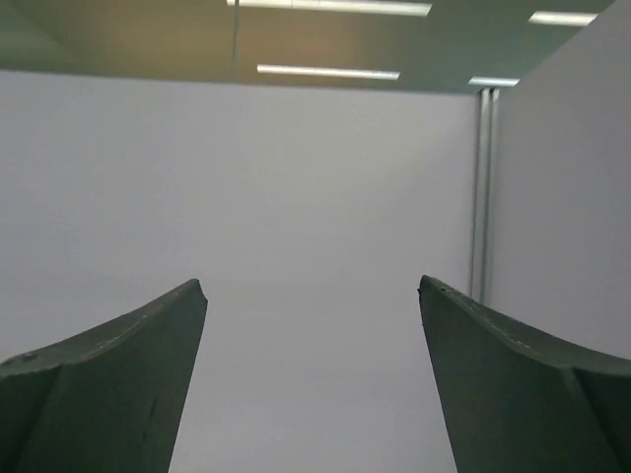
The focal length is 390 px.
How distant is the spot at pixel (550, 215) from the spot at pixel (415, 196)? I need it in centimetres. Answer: approximately 23.1 centimetres
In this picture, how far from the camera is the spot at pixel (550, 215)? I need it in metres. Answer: approximately 0.544 metres
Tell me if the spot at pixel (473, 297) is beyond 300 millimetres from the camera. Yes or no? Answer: yes
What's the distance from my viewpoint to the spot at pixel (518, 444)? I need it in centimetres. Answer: approximately 7.9 centimetres
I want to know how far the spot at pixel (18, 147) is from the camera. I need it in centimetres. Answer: approximately 68.9 centimetres
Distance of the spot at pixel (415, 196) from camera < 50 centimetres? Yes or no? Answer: no
